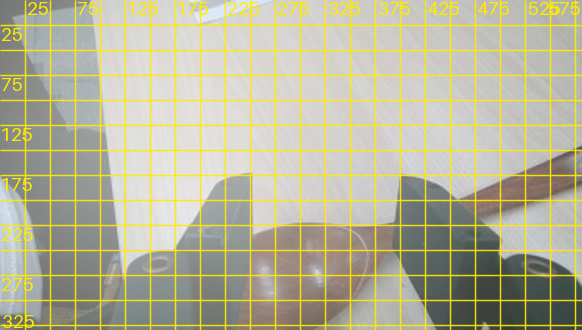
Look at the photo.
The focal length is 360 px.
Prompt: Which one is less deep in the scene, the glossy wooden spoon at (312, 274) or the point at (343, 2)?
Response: glossy wooden spoon at (312, 274)

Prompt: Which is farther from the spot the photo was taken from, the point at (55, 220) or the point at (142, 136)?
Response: point at (55, 220)

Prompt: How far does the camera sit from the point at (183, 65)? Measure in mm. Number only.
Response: 222

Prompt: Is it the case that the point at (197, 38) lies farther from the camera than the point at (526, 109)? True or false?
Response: true

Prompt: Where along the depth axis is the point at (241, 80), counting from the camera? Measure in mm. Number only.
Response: 210

